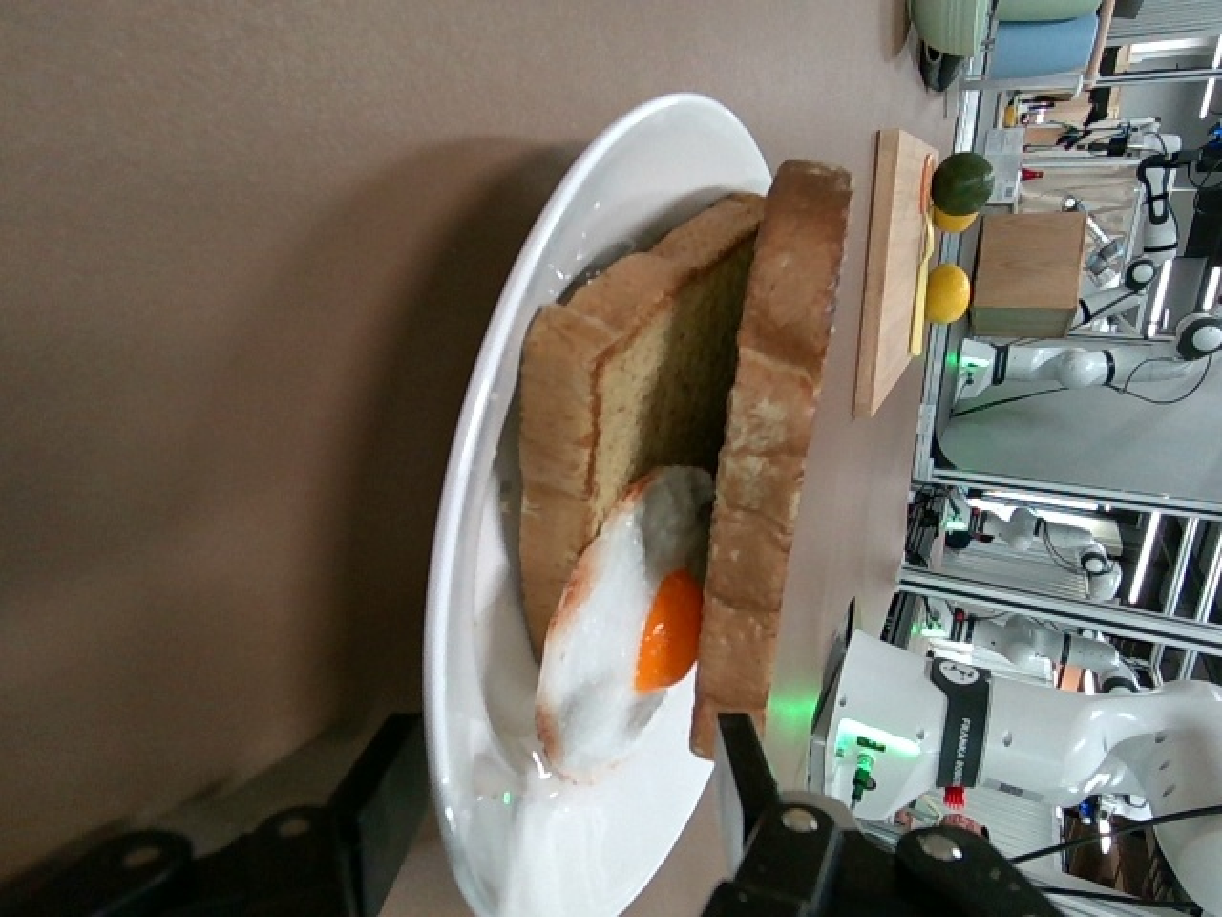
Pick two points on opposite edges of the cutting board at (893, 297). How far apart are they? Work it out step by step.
Real span ≈ 24.2 cm
Endpoints: (885, 398), (908, 134)
Apparent span = √((908 − 885)² + (398 − 134)²) = 265 px
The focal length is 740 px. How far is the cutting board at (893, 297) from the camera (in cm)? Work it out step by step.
Distance from the camera = focal length × real span / apparent span = 740 × 24.2 / 265 = 67.6 cm
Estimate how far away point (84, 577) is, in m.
0.10
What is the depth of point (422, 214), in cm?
14.6
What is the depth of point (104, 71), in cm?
9.2
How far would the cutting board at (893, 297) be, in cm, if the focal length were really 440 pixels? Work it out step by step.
Distance from the camera = focal length × real span / apparent span = 440 × 24.2 / 265 = 40.2 cm
